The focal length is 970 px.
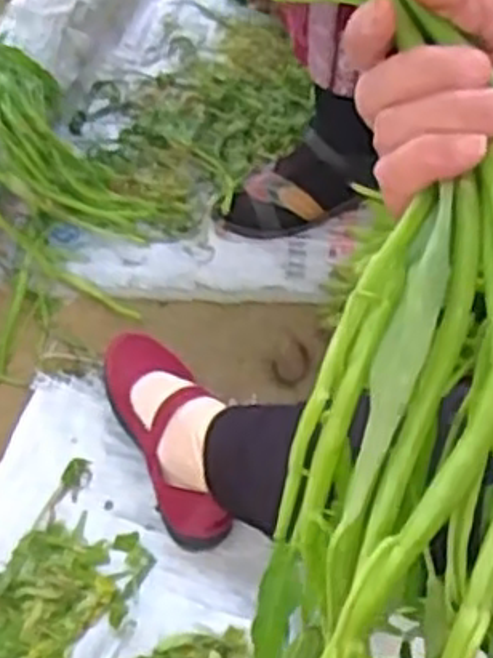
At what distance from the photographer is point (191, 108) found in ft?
4.075

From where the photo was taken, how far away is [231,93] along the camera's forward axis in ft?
4.096

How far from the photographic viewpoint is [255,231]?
1.099 m

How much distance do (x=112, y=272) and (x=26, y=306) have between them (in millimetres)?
100

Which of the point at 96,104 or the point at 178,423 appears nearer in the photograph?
the point at 178,423

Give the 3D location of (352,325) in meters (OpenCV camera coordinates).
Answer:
(0.037, -0.001, 0.336)

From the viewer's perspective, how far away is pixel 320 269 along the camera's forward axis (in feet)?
3.517

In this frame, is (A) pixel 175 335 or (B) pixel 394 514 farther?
(A) pixel 175 335

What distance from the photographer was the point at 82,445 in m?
0.934

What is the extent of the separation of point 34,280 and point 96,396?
18.4 centimetres

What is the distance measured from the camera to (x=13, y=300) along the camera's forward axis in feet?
3.392

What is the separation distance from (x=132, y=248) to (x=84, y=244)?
56 millimetres

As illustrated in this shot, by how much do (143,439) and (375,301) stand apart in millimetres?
573

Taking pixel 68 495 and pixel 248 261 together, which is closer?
pixel 68 495

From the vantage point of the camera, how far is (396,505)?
0.350m

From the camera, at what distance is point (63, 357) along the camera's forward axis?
1.013 m

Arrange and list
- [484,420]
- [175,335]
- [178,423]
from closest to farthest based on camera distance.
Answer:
[484,420] → [178,423] → [175,335]

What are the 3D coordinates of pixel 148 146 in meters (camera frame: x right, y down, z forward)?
(-0.121, -0.225, 1.203)

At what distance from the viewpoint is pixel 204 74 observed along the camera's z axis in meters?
1.289

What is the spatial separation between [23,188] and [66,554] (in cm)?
40.7

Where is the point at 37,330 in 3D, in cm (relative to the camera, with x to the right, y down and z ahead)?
(-21.9, 0.1, 103.1)

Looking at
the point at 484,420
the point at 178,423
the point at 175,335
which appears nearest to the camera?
the point at 484,420

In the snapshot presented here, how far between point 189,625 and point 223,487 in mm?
121
